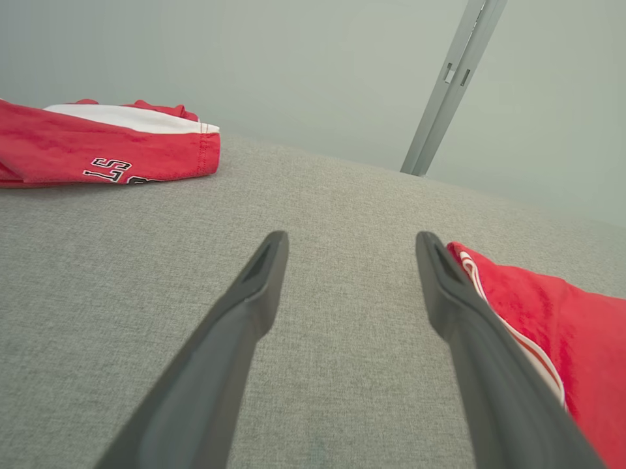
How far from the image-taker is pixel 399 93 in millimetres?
618

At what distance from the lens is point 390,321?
0.227 metres

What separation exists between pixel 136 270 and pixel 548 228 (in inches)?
18.25

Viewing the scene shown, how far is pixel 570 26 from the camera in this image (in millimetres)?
520

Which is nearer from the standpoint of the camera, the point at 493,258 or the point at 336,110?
the point at 493,258

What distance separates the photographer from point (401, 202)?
0.361 m

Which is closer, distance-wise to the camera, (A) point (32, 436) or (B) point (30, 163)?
(A) point (32, 436)

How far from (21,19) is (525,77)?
94.0 cm

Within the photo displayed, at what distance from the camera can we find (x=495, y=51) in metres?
0.558

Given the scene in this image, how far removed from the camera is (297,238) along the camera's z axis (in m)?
0.272

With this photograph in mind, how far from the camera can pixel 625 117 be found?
0.606 m

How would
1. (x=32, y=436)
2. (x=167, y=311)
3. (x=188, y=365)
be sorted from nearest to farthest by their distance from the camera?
(x=188, y=365) → (x=32, y=436) → (x=167, y=311)

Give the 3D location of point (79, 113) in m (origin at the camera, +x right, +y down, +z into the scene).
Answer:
(-0.198, -0.104, 0.278)

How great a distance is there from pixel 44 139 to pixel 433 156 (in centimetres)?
66.1

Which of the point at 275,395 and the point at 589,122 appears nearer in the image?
the point at 275,395

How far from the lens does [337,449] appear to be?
0.163 meters

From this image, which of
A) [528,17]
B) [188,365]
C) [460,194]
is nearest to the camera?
[188,365]

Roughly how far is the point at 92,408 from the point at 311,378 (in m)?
0.107

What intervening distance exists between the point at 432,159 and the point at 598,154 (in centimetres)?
38.7

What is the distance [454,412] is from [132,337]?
0.627 feet

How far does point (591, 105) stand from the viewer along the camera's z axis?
1.962 ft

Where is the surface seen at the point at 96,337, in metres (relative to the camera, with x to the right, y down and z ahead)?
(-0.117, 0.056, 0.181)

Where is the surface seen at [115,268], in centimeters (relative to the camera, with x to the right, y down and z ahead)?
(-12.7, 2.1, 21.5)
